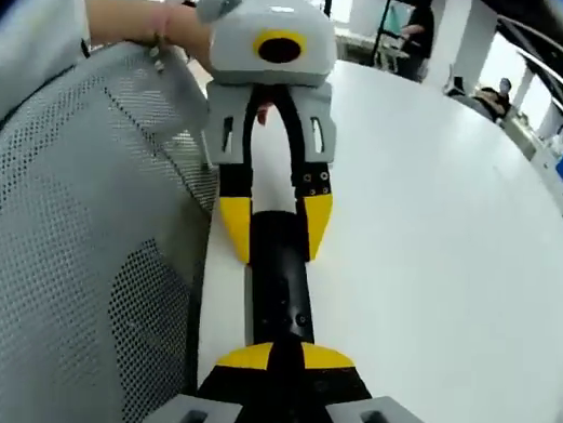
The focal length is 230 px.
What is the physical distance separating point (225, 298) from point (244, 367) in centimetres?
7.7

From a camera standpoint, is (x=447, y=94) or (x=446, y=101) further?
(x=447, y=94)

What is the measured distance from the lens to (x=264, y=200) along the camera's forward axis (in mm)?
204

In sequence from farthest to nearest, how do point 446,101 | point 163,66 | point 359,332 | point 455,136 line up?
point 446,101 > point 455,136 > point 163,66 > point 359,332

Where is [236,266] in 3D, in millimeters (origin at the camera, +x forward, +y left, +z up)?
(160, 33, -40)

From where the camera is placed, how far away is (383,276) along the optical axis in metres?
0.165

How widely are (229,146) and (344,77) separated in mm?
481

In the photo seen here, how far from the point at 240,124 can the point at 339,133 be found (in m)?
0.191

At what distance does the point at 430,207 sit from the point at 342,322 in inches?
6.84

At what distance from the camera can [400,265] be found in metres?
0.172

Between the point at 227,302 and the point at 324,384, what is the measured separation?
9.9cm

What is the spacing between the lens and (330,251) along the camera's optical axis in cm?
17.6

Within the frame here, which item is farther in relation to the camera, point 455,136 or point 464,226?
point 455,136

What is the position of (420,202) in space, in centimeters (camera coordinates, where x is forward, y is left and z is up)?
(22.4, -15.7, 1.3)

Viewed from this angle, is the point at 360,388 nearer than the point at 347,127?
Yes

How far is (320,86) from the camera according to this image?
0.135 meters

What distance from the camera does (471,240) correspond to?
0.198m

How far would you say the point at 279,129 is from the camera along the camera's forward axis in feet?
0.925

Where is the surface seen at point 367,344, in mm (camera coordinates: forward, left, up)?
(131, -61, -91)

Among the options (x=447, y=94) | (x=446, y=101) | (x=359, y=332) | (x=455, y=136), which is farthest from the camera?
(x=447, y=94)

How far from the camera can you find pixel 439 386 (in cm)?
10.5

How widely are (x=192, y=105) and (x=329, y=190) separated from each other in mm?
172

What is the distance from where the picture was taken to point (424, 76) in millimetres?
2517
